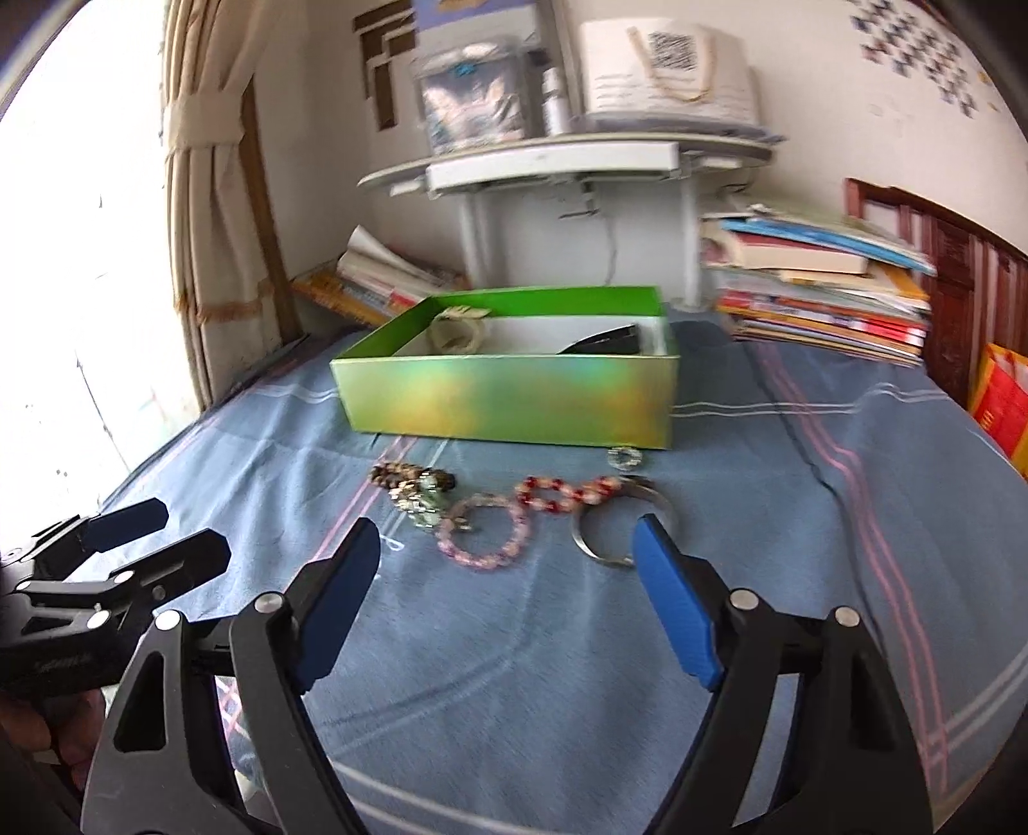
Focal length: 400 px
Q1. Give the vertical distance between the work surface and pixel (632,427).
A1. approx. 0.019 metres

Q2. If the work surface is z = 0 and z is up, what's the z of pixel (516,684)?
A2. approx. 0.000 metres

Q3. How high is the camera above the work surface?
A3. approx. 0.175 metres

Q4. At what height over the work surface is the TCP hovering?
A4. approx. 0.076 metres

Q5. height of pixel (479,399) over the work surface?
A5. approx. 0.037 metres

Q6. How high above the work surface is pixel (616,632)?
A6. approx. 0.000 metres

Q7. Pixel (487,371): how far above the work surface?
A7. approx. 0.060 metres

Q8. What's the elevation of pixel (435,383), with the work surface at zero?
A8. approx. 0.051 metres

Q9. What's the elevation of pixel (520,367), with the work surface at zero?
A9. approx. 0.063 metres

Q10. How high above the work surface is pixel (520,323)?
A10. approx. 0.029 metres

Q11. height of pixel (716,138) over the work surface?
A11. approx. 0.232 metres

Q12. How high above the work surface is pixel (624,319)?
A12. approx. 0.031 metres

